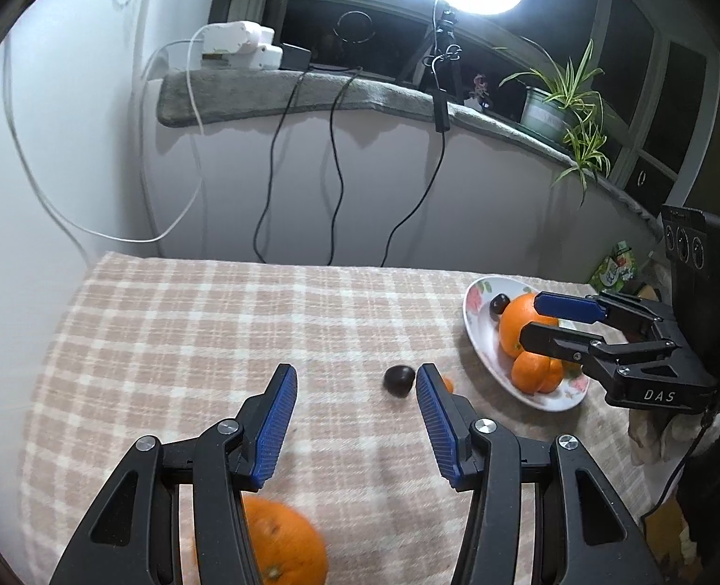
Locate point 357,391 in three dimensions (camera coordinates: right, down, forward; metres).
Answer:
(-0.002, 0.078, 0.221)

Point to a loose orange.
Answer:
[287, 549]

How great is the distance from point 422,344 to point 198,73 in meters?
0.442

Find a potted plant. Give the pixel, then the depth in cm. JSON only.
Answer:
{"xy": [562, 109], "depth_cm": 40.5}

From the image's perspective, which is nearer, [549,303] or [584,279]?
[549,303]

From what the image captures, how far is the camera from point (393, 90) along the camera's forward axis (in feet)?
1.105

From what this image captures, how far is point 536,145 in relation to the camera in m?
0.418

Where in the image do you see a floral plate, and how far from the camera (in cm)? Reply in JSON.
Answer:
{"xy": [476, 308], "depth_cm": 28.9}

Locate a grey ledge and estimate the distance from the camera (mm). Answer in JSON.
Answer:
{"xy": [315, 99], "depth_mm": 330}

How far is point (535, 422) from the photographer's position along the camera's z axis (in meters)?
0.224

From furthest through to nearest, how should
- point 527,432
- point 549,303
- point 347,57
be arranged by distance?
1. point 347,57
2. point 527,432
3. point 549,303

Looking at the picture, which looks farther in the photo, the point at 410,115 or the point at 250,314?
the point at 410,115

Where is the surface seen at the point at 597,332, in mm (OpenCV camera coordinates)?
(384, 63, 353)

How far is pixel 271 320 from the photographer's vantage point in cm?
25.1

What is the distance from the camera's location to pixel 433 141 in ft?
1.336

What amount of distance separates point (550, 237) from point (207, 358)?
72.9 centimetres

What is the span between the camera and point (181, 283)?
0.255 metres

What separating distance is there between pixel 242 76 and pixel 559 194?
2.096 feet

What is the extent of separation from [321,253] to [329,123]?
0.780 feet

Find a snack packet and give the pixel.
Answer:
[616,270]

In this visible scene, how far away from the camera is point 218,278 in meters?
0.271

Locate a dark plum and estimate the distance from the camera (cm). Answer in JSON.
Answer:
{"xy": [399, 380], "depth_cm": 21.8}

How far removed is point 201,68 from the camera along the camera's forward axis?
0.266 metres
